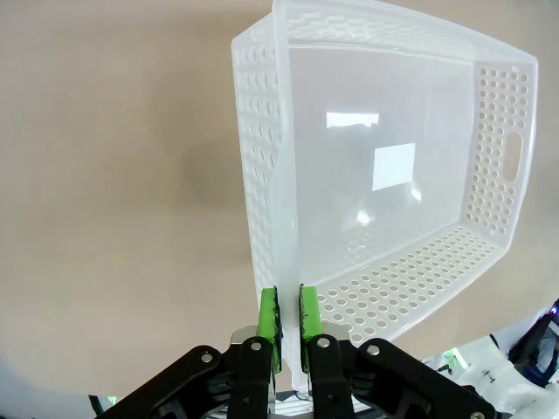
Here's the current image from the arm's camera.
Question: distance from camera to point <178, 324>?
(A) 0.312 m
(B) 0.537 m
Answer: A

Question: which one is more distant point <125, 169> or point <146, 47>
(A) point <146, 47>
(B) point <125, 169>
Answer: B

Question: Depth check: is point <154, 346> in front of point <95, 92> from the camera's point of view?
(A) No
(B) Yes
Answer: A

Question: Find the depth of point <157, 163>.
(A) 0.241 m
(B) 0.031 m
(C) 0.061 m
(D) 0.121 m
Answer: A

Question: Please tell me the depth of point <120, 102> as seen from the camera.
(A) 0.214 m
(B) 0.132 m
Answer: A

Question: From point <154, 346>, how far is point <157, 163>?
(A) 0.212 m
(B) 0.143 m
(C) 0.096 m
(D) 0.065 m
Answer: A

